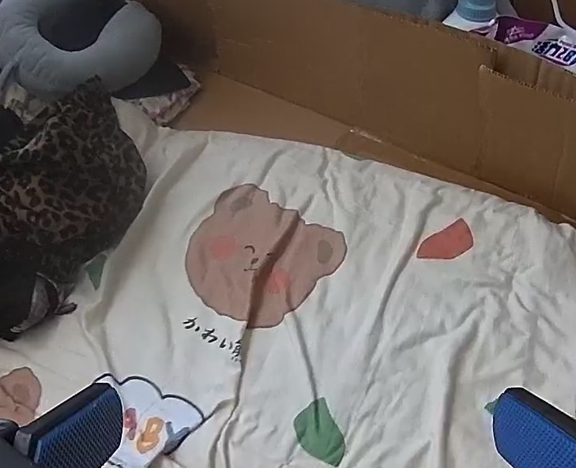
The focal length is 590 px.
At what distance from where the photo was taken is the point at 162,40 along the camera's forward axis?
1022 millimetres

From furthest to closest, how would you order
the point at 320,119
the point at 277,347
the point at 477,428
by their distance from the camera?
the point at 320,119
the point at 277,347
the point at 477,428

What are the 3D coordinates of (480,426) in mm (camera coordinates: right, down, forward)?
(205, 206, 585)

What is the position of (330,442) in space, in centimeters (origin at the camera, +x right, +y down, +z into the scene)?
(4.4, 22.1, 60.0)

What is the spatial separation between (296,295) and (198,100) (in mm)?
455

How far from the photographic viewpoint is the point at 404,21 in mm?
715

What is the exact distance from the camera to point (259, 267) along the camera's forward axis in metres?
0.744

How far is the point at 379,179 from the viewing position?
2.686 feet

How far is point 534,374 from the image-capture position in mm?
609

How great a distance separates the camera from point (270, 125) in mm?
946

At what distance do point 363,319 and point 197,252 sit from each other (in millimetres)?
237

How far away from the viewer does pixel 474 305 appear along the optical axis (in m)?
0.675

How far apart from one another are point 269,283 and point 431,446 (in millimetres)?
282

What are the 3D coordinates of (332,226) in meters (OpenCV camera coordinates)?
(0.058, -0.010, 0.777)

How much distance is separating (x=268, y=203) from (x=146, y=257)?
181 mm

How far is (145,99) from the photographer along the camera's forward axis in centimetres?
94.2

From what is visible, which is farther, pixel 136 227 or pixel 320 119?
pixel 320 119

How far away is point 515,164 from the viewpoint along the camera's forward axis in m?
0.745

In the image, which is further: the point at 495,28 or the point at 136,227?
the point at 136,227

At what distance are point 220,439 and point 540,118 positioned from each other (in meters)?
0.519

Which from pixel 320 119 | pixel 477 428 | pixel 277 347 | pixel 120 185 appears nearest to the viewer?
pixel 477 428

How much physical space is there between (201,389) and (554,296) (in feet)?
1.417
